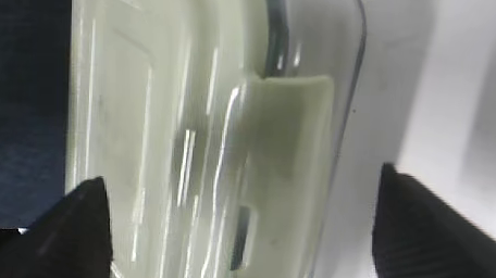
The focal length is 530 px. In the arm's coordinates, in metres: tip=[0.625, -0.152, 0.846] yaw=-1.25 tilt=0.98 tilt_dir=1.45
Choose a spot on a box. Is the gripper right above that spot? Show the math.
Box: at (193, 147)
Where the gripper would land: (272, 198)
Offset right in the picture: about -0.015 m
Offset up in the picture: about 0.011 m
Picture right, in the arm's axes = (cos(yaw), sin(yaw)) = (cos(-1.25), sin(-1.25)) = (0.315, -0.949)
Picture up, in the arm's axes = (-sin(yaw), cos(yaw)) = (0.949, 0.315)
Move = offset right * picture right + offset up * picture up = -0.015 * (0.315, -0.949) + 0.011 * (0.949, 0.315) = (0.006, 0.018) m
Goal = tip + move = (0.625, -0.152) + (0.006, 0.018) = (0.631, -0.134) m
Length of the move = sqrt(0.006^2 + 0.018^2) = 0.019 m
Lined up (within 0.02 m)? 0.019 < 0.02, so yes
